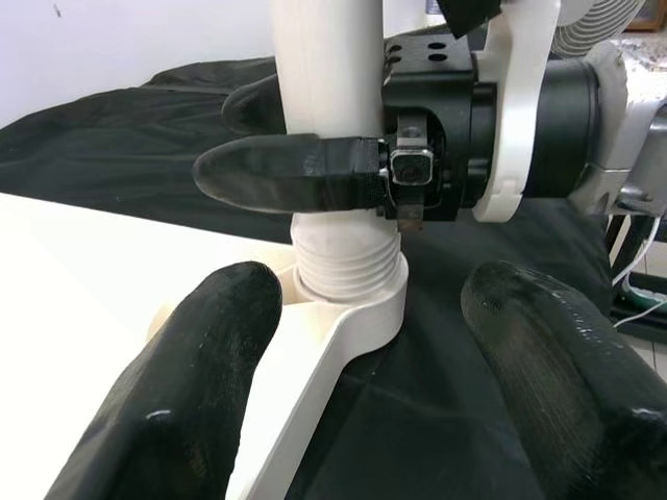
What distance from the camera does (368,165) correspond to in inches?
5.23

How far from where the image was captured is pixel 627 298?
901 mm

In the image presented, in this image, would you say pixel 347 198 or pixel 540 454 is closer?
pixel 540 454

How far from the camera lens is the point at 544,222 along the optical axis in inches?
11.82

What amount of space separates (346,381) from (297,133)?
5.06 inches

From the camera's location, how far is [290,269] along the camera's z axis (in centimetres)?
22.1

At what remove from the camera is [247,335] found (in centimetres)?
7.8

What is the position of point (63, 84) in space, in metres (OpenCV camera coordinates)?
(-0.338, -0.202, 0.520)

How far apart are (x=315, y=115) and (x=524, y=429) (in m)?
0.11

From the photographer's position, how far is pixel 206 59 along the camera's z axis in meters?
0.70

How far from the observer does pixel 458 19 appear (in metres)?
0.11

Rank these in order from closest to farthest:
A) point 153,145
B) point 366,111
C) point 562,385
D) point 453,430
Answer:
point 562,385, point 366,111, point 453,430, point 153,145

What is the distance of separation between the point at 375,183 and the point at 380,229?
0.04 meters

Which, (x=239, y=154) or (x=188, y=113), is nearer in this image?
(x=239, y=154)

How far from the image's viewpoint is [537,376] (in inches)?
2.72

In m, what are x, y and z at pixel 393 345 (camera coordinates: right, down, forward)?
(0.030, 0.052, 0.226)

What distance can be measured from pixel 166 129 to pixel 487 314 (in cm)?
51.1

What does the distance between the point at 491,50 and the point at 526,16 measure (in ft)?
0.06

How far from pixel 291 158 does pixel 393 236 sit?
69 mm

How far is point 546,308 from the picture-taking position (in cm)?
7.1

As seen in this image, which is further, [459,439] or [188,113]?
[188,113]

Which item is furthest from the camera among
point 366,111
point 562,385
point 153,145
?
point 153,145

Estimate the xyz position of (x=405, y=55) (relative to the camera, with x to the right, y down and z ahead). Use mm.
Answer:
(23, -65, 142)
